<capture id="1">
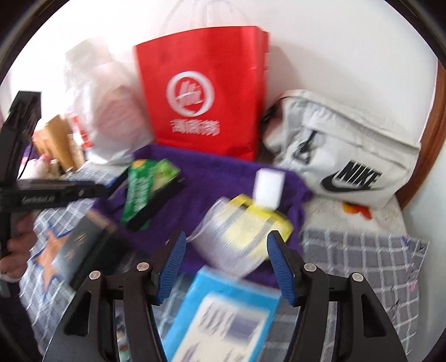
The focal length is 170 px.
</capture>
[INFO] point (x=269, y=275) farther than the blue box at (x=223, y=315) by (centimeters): 4.5
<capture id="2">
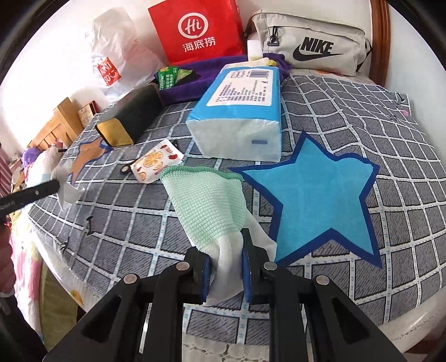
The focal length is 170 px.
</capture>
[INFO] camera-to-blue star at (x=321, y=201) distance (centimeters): 13.4
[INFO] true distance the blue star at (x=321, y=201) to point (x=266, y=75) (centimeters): 17.0
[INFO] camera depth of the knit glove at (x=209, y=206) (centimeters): 9.6
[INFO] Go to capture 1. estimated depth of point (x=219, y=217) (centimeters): 24.4
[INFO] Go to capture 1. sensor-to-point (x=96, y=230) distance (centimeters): 18.5
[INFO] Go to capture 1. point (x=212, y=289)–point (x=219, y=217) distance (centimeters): 11.2
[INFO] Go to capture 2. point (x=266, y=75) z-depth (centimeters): 18.4
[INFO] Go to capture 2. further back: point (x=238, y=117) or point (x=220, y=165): point (x=220, y=165)
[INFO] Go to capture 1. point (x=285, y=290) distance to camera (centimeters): 7.1
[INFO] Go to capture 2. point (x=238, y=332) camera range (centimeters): 9.1
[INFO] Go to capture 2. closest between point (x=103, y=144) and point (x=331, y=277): point (x=331, y=277)
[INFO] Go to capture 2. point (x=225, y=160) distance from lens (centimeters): 18.6
